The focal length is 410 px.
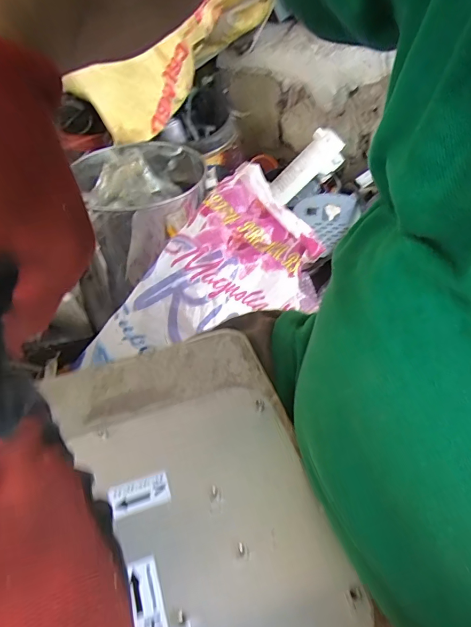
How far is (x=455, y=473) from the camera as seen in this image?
173 millimetres

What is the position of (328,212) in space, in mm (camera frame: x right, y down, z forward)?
(221, -242, 981)

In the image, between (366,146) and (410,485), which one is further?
(366,146)

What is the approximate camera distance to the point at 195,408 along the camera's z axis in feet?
1.040

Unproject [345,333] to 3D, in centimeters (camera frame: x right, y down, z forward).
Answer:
(6.3, 1.1, 23.6)

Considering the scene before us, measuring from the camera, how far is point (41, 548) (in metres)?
0.115

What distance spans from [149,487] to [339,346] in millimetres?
156

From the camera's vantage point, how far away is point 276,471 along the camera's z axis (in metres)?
0.284

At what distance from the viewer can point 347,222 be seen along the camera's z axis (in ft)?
3.278

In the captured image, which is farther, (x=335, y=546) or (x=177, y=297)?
(x=177, y=297)

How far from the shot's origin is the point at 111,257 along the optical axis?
1098 mm

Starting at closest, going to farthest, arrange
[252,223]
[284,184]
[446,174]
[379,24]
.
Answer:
[446,174], [379,24], [252,223], [284,184]

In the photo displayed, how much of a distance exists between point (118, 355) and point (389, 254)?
0.577 metres

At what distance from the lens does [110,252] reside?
107.5 centimetres

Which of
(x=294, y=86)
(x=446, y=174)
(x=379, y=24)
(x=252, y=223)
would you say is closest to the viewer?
(x=446, y=174)

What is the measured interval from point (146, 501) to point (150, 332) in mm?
427

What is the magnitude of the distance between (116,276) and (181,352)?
869mm

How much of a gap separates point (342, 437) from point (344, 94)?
1.121 meters

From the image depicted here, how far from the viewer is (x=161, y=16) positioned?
23.9 cm

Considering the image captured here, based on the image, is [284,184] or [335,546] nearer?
[335,546]

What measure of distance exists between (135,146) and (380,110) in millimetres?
669

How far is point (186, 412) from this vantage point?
1.032 ft

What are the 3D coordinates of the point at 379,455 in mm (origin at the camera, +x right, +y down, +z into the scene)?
(70, 69, 200)
